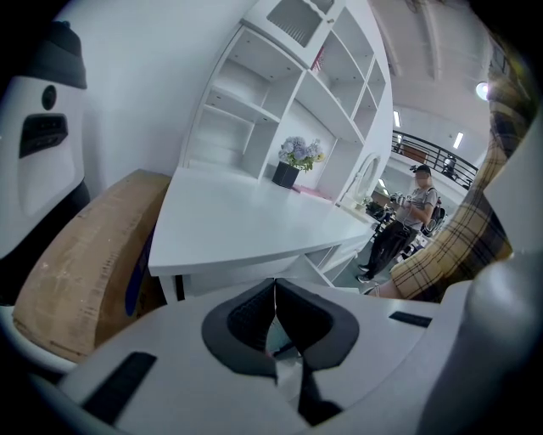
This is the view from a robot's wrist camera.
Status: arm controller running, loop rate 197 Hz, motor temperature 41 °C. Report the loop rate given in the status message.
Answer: 197 Hz
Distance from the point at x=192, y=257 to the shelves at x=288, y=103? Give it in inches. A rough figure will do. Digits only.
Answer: 21
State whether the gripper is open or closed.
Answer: The gripper looks closed or nearly closed, with its tips close together.
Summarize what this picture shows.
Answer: A wide-angle gripper view shows a white desk with shelves and a pot of flowers, with people off to the right.
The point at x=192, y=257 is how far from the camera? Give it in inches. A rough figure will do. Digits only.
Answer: 4
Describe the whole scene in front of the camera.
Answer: A white desk with open shelving above it stands against a wall, holding a dark pot of bluish-purple flowers. A brown cardboard box or panel leans on the left, and the dark tips of a gripper are at the bottom. On the right, a person in a cap and grey top stands in a large room with a railed upper level, and someone's plaid sleeve is close to the camera.
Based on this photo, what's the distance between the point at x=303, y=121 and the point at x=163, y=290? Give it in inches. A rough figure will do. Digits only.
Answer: 37
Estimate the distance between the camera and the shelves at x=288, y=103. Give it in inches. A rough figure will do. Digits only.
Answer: 15
